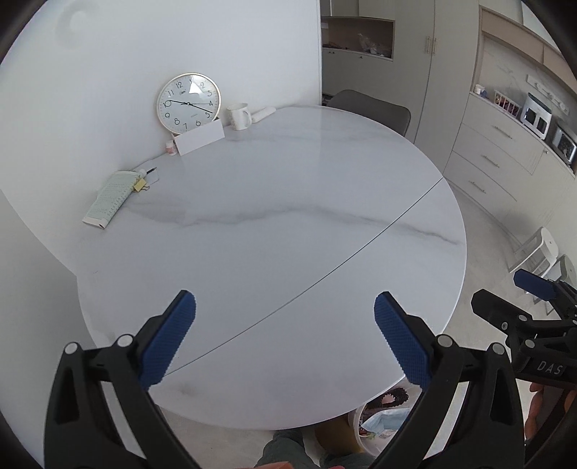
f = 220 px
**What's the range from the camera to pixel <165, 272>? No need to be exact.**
The depth is 44 cm.

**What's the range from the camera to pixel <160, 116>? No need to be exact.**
The depth is 67 cm.

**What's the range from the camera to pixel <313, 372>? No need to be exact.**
The depth is 31 cm.

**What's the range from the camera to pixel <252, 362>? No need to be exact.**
The depth is 32 cm.

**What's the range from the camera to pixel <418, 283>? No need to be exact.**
The depth is 39 cm.

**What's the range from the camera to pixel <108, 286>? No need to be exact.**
The depth is 42 cm.

